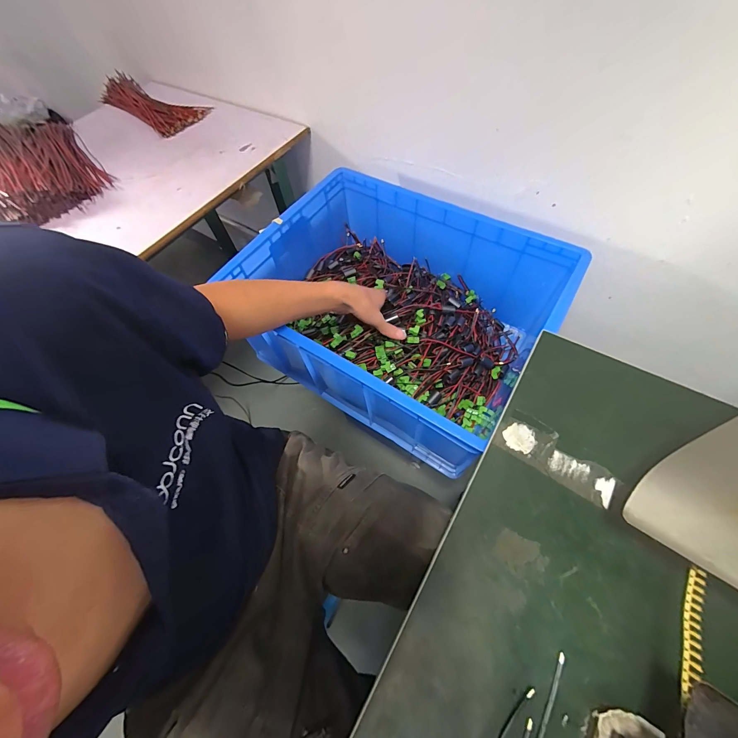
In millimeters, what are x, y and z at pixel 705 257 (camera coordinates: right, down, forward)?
(549, -182, 538)

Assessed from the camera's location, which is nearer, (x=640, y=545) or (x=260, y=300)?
(x=640, y=545)

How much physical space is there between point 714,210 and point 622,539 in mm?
508

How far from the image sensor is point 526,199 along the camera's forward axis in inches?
24.64

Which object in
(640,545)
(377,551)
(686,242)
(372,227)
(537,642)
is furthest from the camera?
(372,227)

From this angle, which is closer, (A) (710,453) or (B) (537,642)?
(A) (710,453)

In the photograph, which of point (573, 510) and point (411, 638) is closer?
point (411, 638)

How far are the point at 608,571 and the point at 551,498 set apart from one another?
7.6cm

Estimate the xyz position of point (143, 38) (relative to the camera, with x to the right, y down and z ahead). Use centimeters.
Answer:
(-60.0, -88.1, 88.0)

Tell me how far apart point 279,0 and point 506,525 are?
1036 mm

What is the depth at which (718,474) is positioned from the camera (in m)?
0.25

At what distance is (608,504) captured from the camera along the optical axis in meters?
0.35

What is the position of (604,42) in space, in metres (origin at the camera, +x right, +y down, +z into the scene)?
(0.312, -0.433, 0.438)

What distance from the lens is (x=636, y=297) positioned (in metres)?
0.64

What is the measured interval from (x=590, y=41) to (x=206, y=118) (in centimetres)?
81.0

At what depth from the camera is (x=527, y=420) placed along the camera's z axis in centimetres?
39.8

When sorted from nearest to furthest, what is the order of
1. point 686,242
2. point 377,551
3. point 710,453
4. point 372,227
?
point 710,453, point 377,551, point 686,242, point 372,227

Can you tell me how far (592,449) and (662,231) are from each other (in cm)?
42.2

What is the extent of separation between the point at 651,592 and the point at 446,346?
0.43 metres

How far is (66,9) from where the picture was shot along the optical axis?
89.9 cm

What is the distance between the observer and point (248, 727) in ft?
1.25

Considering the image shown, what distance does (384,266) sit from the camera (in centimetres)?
78.9

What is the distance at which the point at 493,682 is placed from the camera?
27.9 centimetres
